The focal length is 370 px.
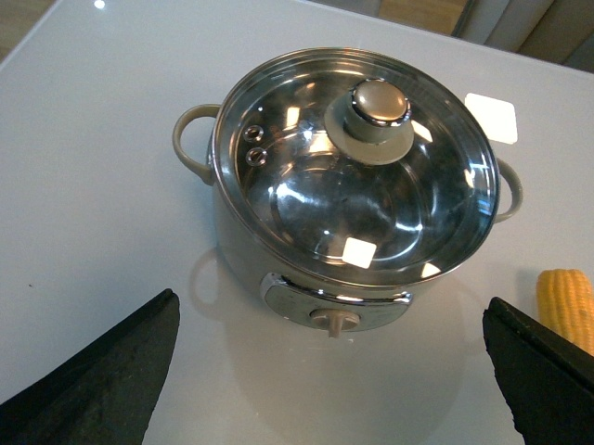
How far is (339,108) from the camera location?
27.2cm

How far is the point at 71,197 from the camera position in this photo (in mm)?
407

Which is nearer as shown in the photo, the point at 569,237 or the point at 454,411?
the point at 454,411

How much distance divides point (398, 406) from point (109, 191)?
15.00 inches

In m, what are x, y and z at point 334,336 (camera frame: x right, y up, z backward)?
(0.031, -0.088, -0.304)

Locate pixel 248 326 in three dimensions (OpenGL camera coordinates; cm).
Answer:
(-4.8, -9.8, -36.9)

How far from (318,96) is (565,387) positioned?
0.320 metres

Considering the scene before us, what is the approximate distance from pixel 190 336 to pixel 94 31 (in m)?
0.474

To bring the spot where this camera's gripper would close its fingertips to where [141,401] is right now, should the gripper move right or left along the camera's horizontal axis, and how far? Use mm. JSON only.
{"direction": "left", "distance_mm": 44}

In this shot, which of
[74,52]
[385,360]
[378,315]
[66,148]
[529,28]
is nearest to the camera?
[378,315]

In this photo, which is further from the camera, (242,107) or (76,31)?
(76,31)

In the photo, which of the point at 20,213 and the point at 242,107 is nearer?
the point at 242,107

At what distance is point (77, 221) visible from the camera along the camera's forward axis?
15.57 inches

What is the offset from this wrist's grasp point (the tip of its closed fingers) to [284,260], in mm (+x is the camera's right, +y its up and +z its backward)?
(-17, -2, -166)

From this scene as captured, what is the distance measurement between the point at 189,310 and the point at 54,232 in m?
0.168

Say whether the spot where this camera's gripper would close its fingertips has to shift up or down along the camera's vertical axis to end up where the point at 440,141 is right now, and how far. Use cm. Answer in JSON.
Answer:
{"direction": "up", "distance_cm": 10.2}

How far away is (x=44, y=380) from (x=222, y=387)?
29.9 centimetres

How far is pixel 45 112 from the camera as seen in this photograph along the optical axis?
45.3 cm

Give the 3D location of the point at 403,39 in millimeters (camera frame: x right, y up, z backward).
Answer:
(182, 322, -627)

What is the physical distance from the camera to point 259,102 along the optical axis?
331 mm

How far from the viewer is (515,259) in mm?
448

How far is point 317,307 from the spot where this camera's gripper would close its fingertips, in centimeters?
19.7

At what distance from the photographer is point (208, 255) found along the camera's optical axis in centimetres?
39.8

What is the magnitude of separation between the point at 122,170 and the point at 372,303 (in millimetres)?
324

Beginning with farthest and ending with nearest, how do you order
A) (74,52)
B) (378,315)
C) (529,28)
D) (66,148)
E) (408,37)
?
(529,28)
(408,37)
(74,52)
(66,148)
(378,315)

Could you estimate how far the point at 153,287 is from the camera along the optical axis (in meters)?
0.374

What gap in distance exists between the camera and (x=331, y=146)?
28.0 centimetres
